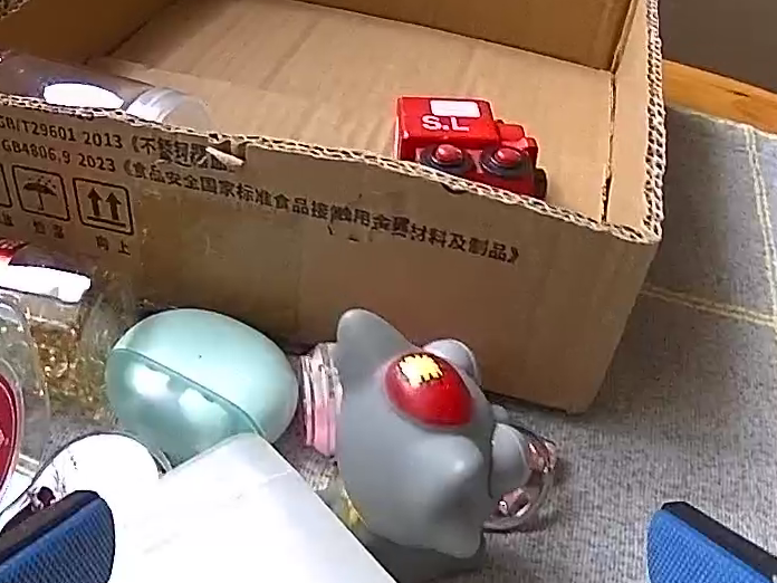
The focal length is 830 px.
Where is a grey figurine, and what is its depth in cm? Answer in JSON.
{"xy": [427, 455], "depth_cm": 17.3}
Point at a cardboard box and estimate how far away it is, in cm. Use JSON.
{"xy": [297, 17], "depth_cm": 42.9}
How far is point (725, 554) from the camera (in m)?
0.105
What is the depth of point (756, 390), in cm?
28.5
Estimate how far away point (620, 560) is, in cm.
23.1
